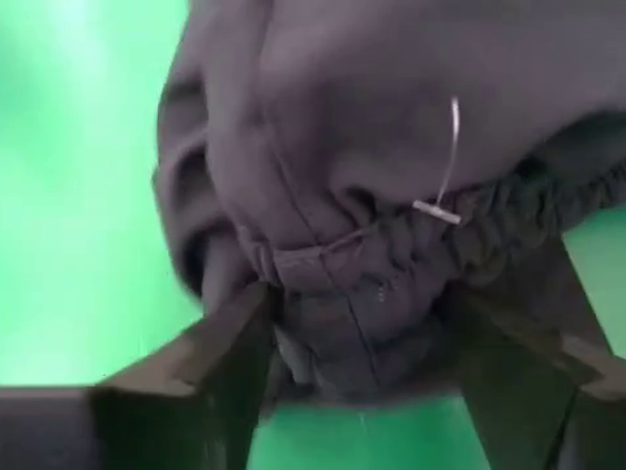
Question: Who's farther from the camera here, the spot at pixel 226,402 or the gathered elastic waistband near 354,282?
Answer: The gathered elastic waistband near 354,282

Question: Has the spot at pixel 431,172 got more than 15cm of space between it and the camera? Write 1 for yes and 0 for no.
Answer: 0

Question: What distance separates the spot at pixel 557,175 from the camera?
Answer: 11.8cm

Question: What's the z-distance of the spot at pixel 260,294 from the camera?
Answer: 9.4cm

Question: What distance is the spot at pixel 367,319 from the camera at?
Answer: 10.2cm

